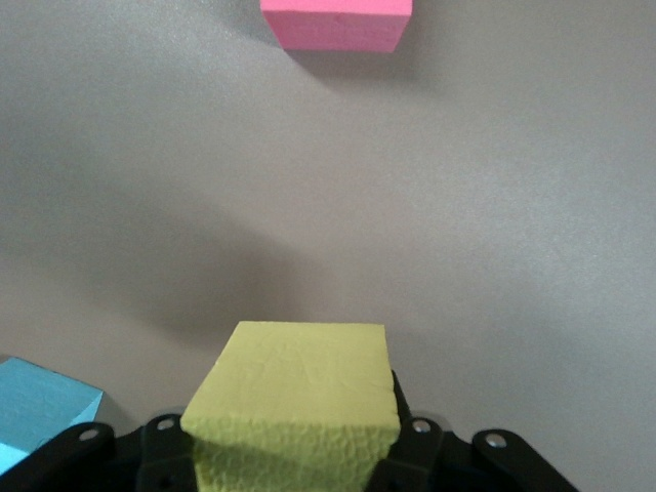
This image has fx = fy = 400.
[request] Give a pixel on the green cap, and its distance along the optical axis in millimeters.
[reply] No green cap in view, so I can't say.
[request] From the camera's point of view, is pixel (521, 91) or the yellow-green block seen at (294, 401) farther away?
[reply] Comparing pixel (521, 91) and the yellow-green block seen at (294, 401), the more distant object is pixel (521, 91).
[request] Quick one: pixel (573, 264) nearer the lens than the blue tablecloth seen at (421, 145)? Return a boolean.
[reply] This photo doesn't show any blue tablecloth.
